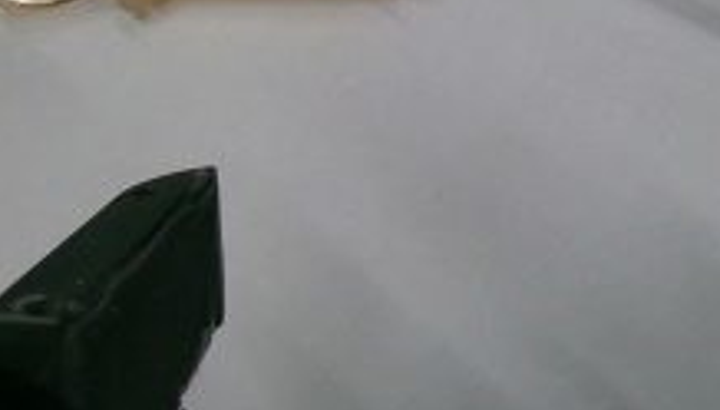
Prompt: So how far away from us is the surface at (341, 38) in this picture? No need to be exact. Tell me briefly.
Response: Roughly 189 mm.

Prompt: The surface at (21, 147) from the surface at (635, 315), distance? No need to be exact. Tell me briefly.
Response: My estimate is 146 mm.

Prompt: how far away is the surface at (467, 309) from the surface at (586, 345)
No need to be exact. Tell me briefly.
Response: That's roughly 23 mm.

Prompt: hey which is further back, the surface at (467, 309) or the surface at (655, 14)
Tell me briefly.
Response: The surface at (655, 14).

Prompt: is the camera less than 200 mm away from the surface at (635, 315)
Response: Yes.

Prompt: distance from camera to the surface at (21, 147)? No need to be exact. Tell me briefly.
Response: That's 181 mm.

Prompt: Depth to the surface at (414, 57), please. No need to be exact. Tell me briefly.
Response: The surface at (414, 57) sits about 181 mm away.

